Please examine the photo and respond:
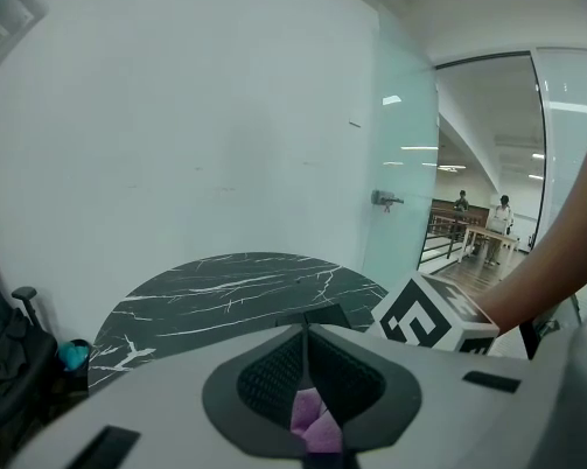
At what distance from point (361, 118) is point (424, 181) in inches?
29.61

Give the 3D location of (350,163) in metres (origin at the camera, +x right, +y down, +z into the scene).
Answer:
(0.315, -0.398, 0.918)

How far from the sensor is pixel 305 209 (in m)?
0.88

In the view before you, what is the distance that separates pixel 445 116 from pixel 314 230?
7.708ft

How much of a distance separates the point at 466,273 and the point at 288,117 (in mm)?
3563

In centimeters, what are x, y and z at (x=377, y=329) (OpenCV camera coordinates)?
(7.4, 8.5, 13.4)

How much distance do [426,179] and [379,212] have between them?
0.75m

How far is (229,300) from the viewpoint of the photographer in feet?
1.45

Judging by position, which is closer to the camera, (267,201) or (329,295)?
(329,295)

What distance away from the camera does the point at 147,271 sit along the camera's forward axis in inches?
25.18

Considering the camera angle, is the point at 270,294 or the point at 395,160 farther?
the point at 395,160

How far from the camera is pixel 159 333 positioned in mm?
300

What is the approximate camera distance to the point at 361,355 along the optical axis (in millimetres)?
68

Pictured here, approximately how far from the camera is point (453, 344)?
0.07 metres

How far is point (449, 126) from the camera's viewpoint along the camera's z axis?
1648 millimetres

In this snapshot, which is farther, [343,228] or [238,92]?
[343,228]

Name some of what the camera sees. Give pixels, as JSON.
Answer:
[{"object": "glass partition", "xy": [405, 155]}]

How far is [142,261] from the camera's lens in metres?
0.62
